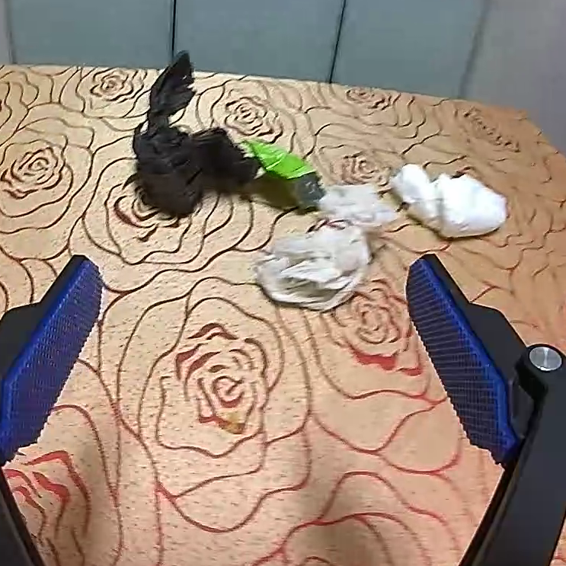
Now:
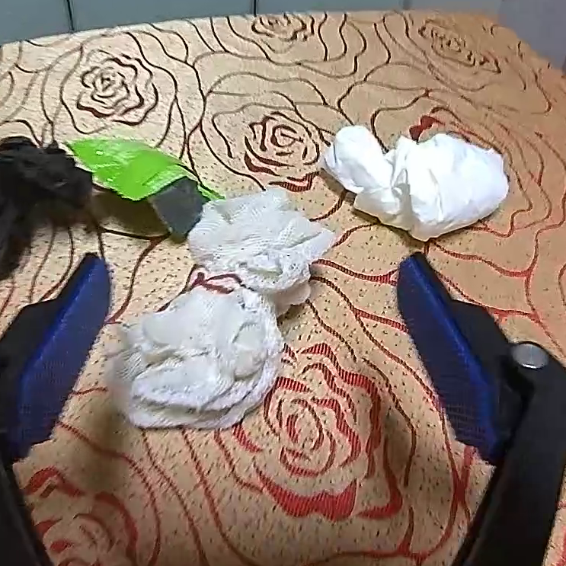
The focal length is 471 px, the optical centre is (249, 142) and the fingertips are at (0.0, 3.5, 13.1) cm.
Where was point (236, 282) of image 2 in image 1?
[348, 223]
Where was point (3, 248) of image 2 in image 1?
[192, 196]
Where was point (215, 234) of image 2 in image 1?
[334, 201]
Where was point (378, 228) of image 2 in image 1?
[420, 227]
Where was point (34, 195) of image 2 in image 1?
[214, 170]
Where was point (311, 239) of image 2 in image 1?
[390, 212]
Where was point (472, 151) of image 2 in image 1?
[486, 191]
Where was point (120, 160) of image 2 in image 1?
[277, 156]
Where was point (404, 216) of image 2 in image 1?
[439, 219]
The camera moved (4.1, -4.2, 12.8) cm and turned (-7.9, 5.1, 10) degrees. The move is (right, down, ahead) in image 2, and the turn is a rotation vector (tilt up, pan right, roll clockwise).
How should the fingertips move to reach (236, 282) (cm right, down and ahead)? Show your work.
Match in image 1: (348, 223)
Lens distortion: small
Corrected for the turn = (348, 223) rotated by (7.9, -5.1, -10) degrees = (311, 143)
Parallax in y = 143 - 282 = -139 px
Pixels from centre = 143 - 142 = 1 px
Depth = (focal length × move down - pixels from centre × move ahead) / parallax = (471 × (-4.2) - 1 × 12.8) / (-139) = (-1978.2 - 12.8) / (-139) = -1991 / (-139) = 14.3 cm
Right of the camera = (x - centre x) × depth / focal length = (236 - 249) × 14.3 / 471 = -0.4 cm
Down from the camera = (y - centre y) × depth / focal length = (282 - 142) × 14.3 / 471 = 4.3 cm
Offset = (right, down, depth) - fingertips = (-0.4, 4.3, 14.3) - (0.0, 3.5, 13.1) = (-0.4, 0.8, 1.2) cm
Between the fingers? maybe
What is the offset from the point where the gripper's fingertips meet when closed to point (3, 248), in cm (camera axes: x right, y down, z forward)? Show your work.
Match in image 1: (192, 196)
Lens distortion: too large to triangulate
Estimated depth ≈ 17.0 cm
Right of the camera ≈ -10.1 cm
Down from the camera ≈ 4.4 cm
Offset = (right, down, depth) - fingertips = (-10.1, 4.4, 17.0) - (0.0, 3.5, 13.1) = (-10.1, 0.9, 3.9) cm
Between the fingers? no
